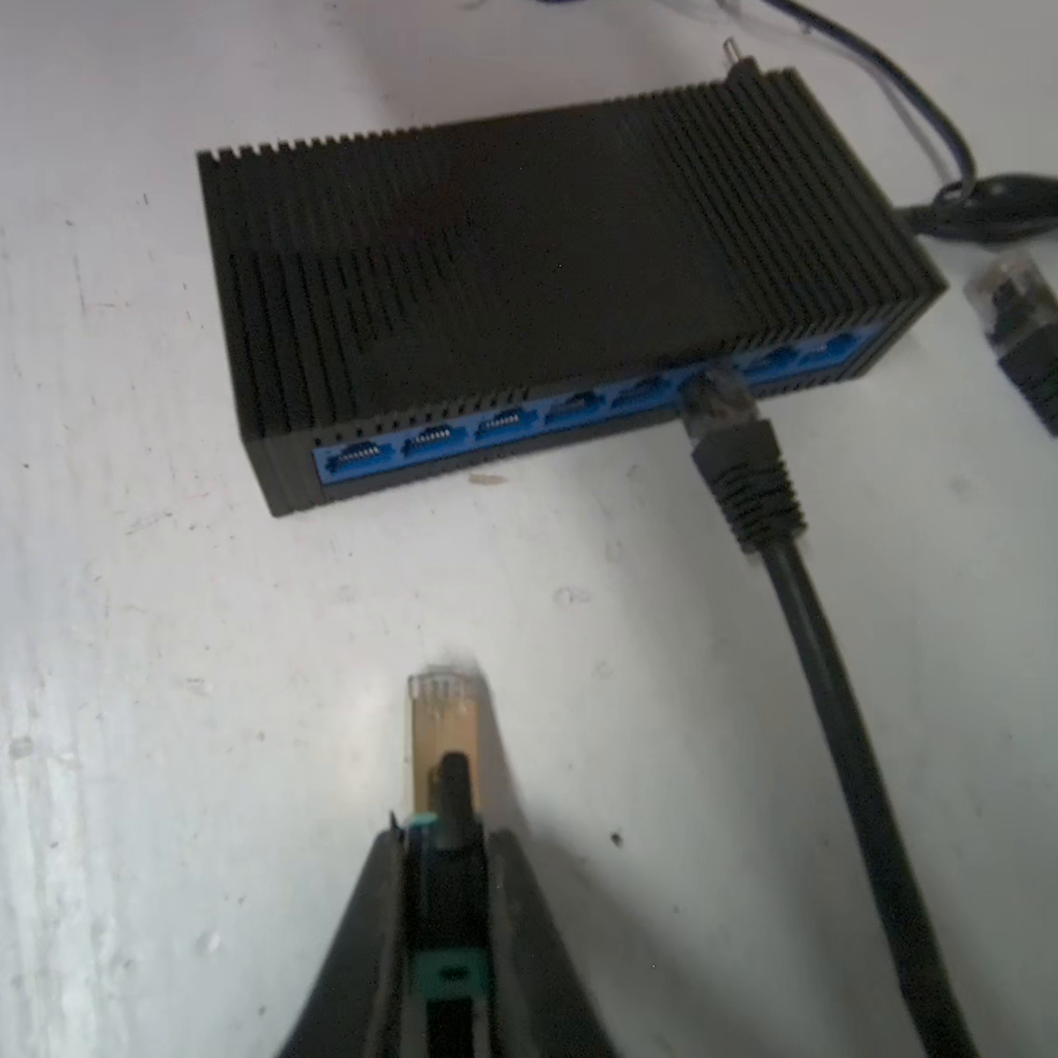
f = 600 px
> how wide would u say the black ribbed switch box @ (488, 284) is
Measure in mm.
~69 mm
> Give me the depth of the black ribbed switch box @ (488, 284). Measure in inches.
~4.5 in
